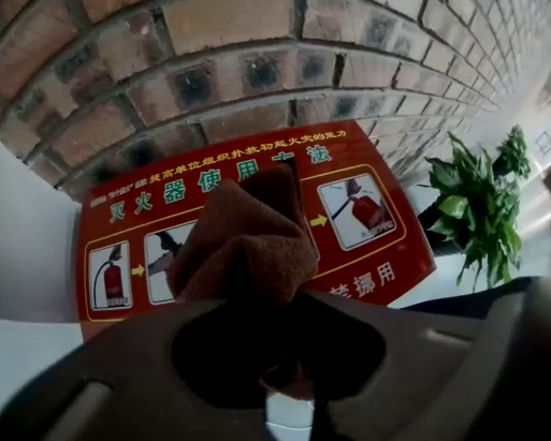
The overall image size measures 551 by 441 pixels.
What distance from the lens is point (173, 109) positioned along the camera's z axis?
0.133 m

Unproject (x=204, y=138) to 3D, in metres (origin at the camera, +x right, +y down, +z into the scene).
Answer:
(-0.090, -0.103, 0.182)

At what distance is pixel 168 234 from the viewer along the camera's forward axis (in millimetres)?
126

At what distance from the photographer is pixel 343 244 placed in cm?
12.6

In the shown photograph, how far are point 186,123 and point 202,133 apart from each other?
0.078 ft

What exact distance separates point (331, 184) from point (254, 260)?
0.099 metres

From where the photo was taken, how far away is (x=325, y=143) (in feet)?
0.515

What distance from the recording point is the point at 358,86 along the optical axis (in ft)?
0.584

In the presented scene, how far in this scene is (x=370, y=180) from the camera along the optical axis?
0.145 meters

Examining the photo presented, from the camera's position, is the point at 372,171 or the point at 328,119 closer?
the point at 372,171

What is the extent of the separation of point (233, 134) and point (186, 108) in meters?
0.069

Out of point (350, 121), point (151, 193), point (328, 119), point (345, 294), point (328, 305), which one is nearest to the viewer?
point (328, 305)

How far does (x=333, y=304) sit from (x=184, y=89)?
21.1 cm

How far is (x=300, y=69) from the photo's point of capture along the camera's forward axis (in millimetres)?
139

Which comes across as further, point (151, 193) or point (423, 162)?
point (423, 162)

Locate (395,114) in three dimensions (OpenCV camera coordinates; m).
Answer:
(0.257, -0.223, 0.257)

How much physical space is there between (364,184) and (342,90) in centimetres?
15.3

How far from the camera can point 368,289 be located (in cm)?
11.4

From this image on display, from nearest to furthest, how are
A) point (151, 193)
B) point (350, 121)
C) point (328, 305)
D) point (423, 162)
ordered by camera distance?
1. point (328, 305)
2. point (151, 193)
3. point (350, 121)
4. point (423, 162)

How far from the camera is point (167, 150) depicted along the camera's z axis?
172 mm

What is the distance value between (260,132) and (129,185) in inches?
6.89

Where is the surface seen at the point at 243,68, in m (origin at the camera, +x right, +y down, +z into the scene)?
(-0.033, -0.151, 0.122)

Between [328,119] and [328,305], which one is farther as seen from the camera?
[328,119]
